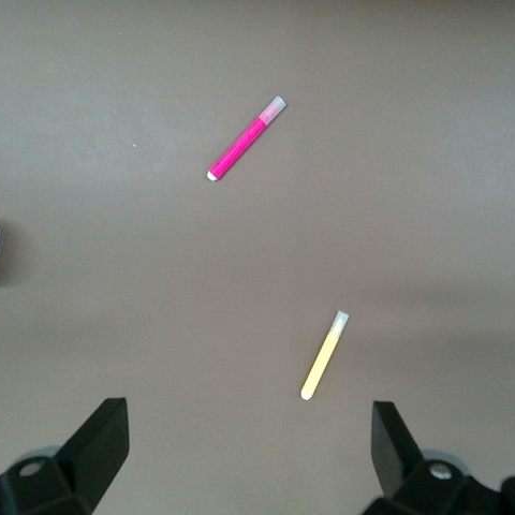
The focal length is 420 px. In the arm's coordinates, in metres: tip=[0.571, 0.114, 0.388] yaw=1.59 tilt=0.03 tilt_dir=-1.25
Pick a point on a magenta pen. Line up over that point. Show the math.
Magenta pen: at (277, 104)
Spot straight below the gripper: (280, 266)
Offset right in the picture ≈ -0.002 m
Offset up in the picture ≈ 0.207 m
Picture right, in the arm's axes = (cos(yaw), sin(yaw)) = (cos(1.59), sin(1.59)) = (-0.019, 1.000)
Picture up, in the arm's axes = (-sin(yaw), cos(yaw)) = (-1.000, -0.019)
Move = offset right * picture right + offset up * picture up = -0.002 * (-0.019, 1.000) + 0.207 * (-1.000, -0.019) = (-0.207, -0.006) m
Target = tip + move = (0.571, 0.114) + (-0.207, -0.006) = (0.364, 0.108) m
Distance to move = sqrt((-0.207)^2 + (-0.006)^2) = 0.207 m
Lined up to begin with (within 0.02 m)? 0.207 >= 0.02, so no
